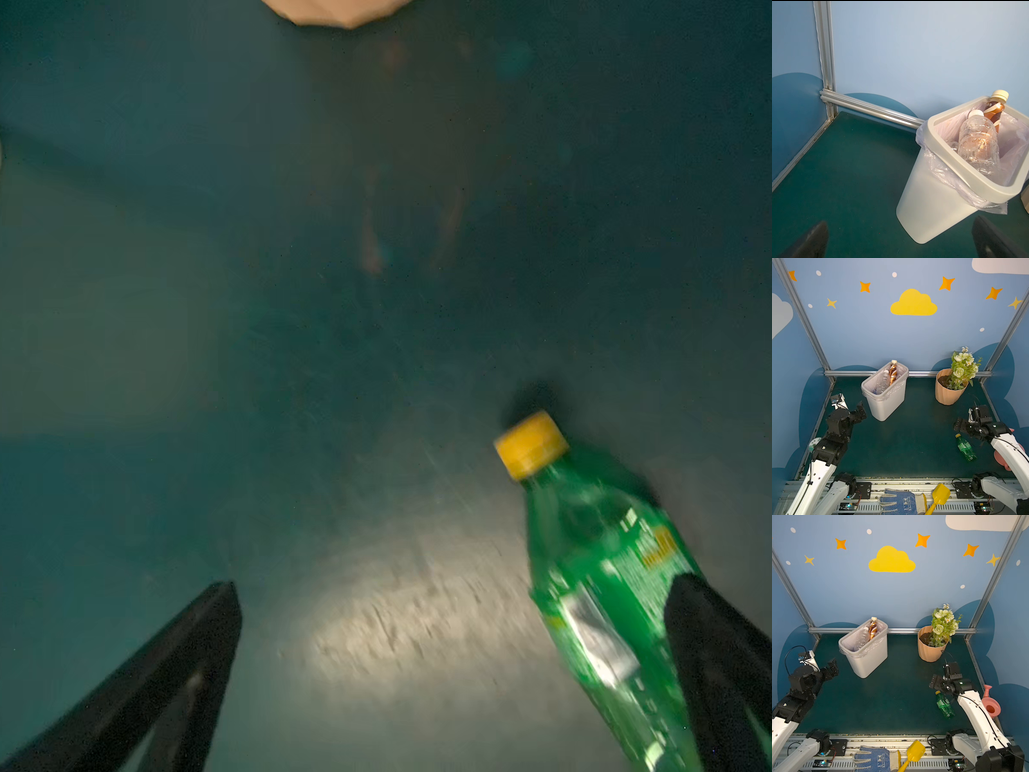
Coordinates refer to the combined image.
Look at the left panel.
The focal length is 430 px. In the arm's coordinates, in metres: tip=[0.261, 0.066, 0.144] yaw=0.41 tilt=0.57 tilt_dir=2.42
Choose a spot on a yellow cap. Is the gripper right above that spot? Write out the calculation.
Yellow cap: pixel (532, 446)
Where the gripper would land: (497, 477)
Offset right in the picture ≈ 0.018 m
Offset up in the picture ≈ 0.018 m
Picture right, in the arm's axes = (cos(yaw), sin(yaw)) = (cos(0.41), sin(0.41)) = (0.917, 0.399)
Picture up, in the arm's axes = (-sin(yaw), cos(yaw)) = (-0.399, 0.917)
Move = offset right × picture right + offset up × picture up = 0.018 × (0.917, 0.399) + 0.018 × (-0.399, 0.917) = (0.009, 0.024) m
Goal = tip + move = (0.261, 0.066) + (0.009, 0.024) = (0.270, 0.090) m
Distance to move = √(0.009² + 0.024²) = 0.026 m
Lined up (within 0.02 m)? 0.026 ≥ 0.02, so no
